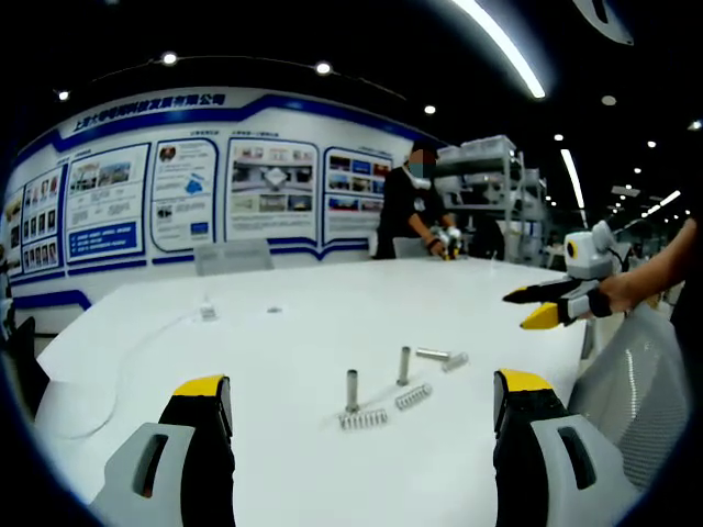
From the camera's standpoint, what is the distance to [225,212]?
73.31 inches

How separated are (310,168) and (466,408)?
2.421m

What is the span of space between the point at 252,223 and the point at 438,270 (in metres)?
1.725

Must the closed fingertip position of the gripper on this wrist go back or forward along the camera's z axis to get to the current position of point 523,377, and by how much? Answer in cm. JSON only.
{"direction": "back", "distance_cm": 3.3}

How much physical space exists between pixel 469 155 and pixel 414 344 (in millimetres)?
2514

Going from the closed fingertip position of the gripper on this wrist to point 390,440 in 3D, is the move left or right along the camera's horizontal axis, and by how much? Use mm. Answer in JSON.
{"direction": "right", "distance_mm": 29}

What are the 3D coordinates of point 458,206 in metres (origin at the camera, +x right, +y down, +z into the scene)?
(1.078, -0.669, 2.292)

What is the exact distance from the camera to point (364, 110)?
2.412 meters

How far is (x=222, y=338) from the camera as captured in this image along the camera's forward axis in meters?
0.386

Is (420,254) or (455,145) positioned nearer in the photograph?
(420,254)

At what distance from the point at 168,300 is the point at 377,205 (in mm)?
2490

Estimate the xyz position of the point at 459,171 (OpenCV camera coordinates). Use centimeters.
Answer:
(131.0, -126.0, 263.8)

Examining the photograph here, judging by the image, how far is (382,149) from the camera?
8.673 ft

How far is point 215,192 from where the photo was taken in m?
1.771

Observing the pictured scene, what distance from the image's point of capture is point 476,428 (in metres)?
0.191

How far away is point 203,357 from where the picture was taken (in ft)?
1.027

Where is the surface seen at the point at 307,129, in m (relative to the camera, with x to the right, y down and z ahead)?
(-0.547, -1.484, 2.111)

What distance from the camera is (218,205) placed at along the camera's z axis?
5.930 feet

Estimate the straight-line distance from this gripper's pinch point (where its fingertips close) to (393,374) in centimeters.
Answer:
22.5

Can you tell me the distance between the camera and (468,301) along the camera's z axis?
64.6cm

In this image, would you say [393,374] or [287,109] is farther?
[287,109]

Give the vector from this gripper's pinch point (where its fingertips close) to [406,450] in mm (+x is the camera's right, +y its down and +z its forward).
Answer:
(45, 123, 61)

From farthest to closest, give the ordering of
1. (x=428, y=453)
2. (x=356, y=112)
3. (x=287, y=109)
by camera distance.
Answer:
1. (x=356, y=112)
2. (x=287, y=109)
3. (x=428, y=453)

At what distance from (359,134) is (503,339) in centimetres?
270.8

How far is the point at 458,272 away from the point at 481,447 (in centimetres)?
99.6

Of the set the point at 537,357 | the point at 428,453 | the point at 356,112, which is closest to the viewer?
the point at 428,453

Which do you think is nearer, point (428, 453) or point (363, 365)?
point (428, 453)
